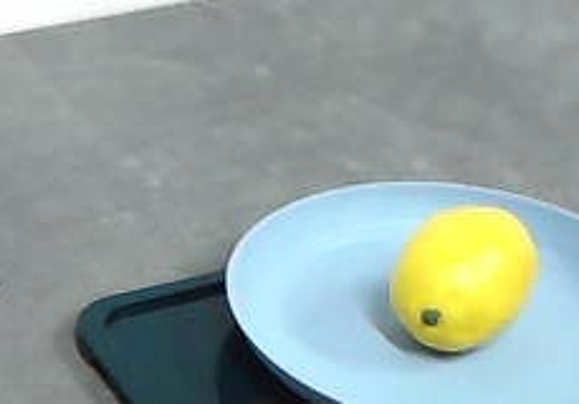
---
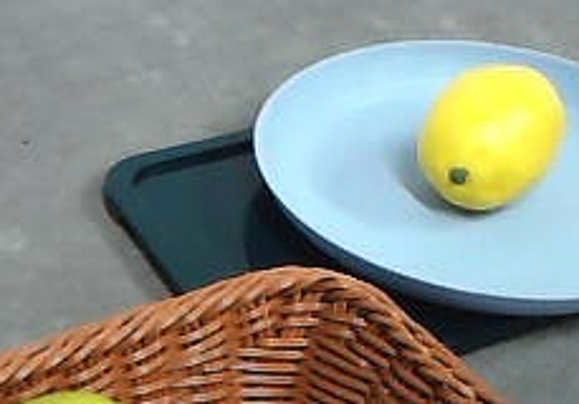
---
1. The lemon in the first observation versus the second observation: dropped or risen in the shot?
dropped
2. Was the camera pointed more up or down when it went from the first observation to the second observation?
down
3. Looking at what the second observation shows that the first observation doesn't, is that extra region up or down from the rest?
down
